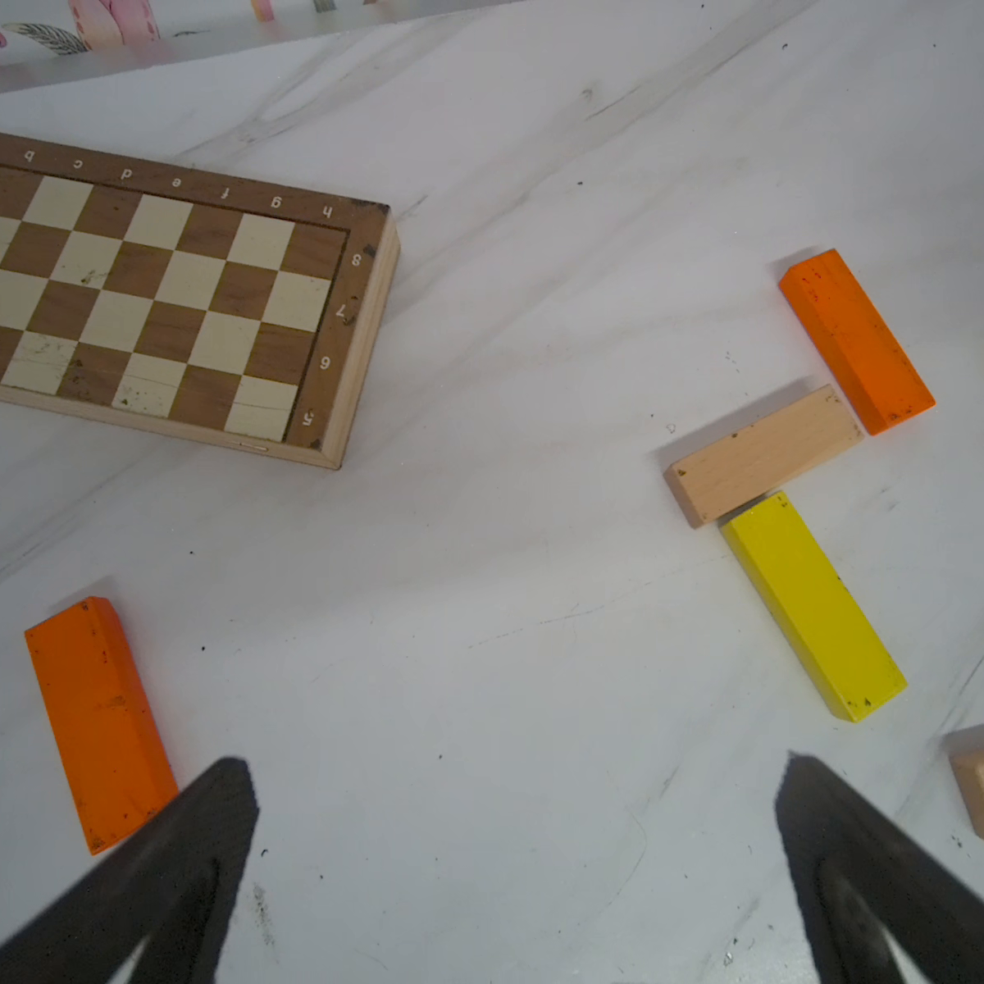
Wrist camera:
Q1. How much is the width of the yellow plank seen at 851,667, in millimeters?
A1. ~32 mm

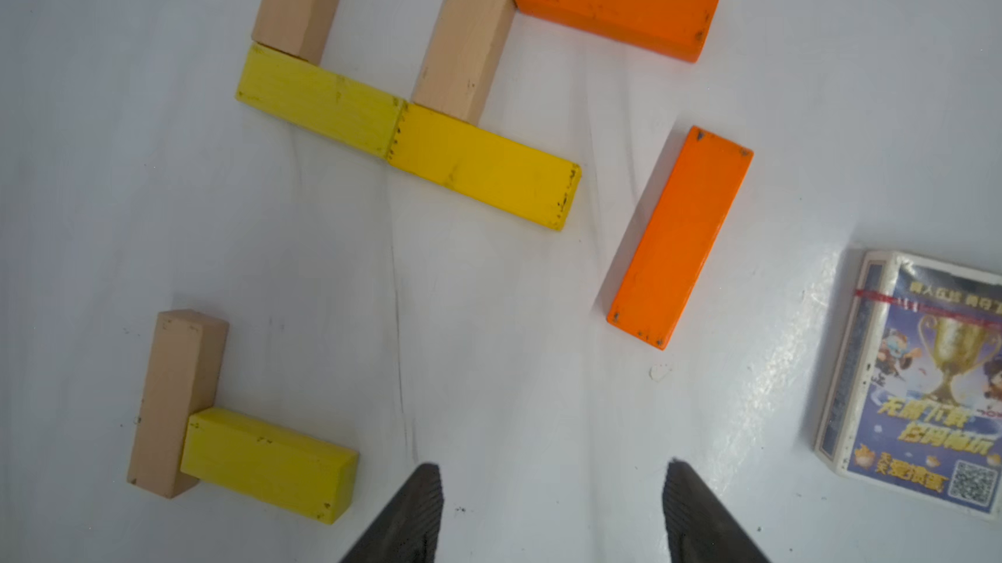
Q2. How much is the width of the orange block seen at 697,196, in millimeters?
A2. ~28 mm

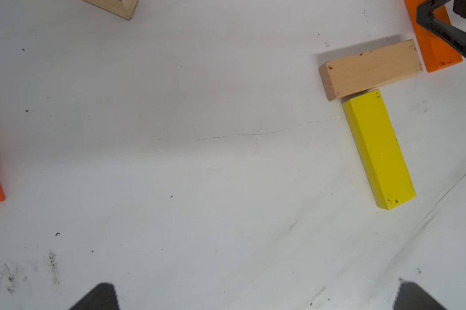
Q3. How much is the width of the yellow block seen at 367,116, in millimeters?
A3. ~32 mm

